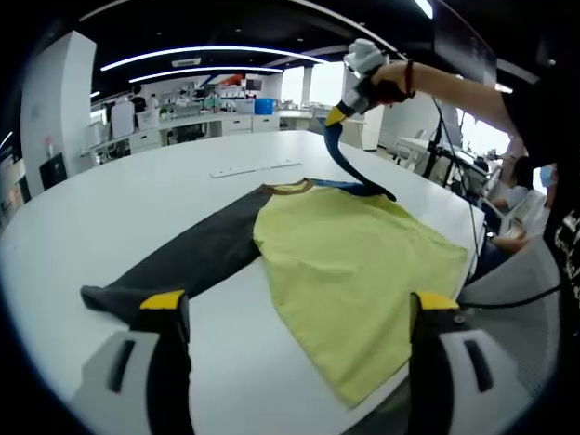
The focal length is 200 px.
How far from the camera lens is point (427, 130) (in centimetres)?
355.5

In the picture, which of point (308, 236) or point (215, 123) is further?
point (215, 123)

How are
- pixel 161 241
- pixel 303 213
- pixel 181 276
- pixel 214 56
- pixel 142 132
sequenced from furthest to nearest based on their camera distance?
pixel 214 56
pixel 142 132
pixel 303 213
pixel 161 241
pixel 181 276

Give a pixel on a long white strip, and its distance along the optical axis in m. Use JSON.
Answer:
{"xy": [257, 168], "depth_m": 0.581}

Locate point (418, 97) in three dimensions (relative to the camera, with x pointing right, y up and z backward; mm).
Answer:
(3153, 2970, -3380)

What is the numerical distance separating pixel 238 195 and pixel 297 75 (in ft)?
23.79

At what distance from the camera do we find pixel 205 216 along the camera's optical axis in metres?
0.36

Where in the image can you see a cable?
(513, 304)

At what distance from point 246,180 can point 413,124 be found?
5.09m

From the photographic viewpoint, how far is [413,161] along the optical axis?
215.0 centimetres

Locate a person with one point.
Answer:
[549,180]

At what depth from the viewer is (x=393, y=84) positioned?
0.25m

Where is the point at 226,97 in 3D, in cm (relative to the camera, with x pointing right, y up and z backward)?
(-211.0, 388.9, -527.8)

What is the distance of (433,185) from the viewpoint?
2.019 feet

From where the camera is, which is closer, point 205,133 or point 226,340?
point 226,340

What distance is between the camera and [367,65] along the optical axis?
253mm

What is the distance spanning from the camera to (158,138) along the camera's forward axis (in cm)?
176.6

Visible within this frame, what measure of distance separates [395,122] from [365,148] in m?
1.26

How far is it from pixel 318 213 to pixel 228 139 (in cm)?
78.0

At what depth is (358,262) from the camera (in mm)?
279

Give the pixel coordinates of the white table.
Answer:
(103, 217)
